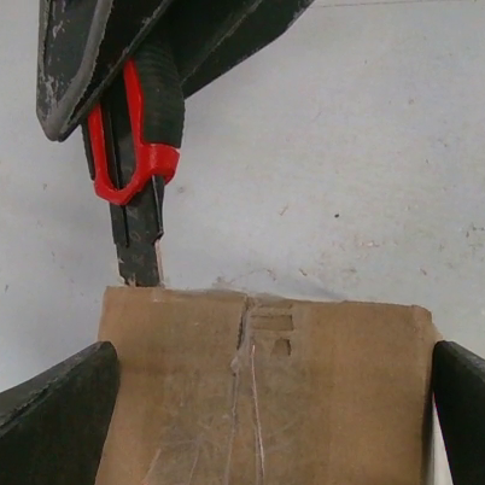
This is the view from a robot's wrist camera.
At what distance from the camera does the taped cardboard appear?
Answer:
That's 13.6 cm.
Find the distance between the red-and-black utility knife and the camera.
Answer:
Its depth is about 15.6 cm.
how long is the red-and-black utility knife
Answer:
It measures roughly 6.3 cm.
